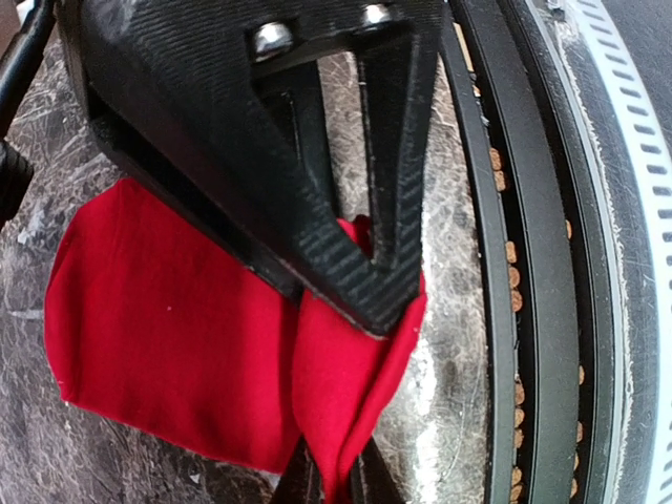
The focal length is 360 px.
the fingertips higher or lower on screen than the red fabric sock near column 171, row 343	Lower
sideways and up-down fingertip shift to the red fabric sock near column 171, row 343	Left 2 inches / up 1 inch
